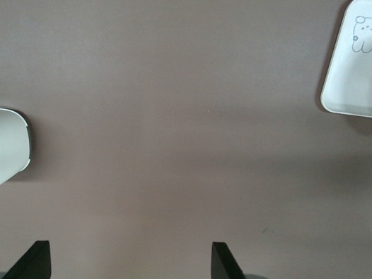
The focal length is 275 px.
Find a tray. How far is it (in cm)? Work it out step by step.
Pixel: (351, 74)
Endpoints: (346, 8), (346, 114)
Span in pixels = 114 − 8 = 106 px
True span ≈ 20.2 cm
Distance from the camera = focal length × true span / span in pixels = 275 × 20.2 / 106 = 52.4 cm
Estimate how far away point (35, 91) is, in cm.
55.3
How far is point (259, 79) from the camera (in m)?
0.553
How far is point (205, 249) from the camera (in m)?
0.651
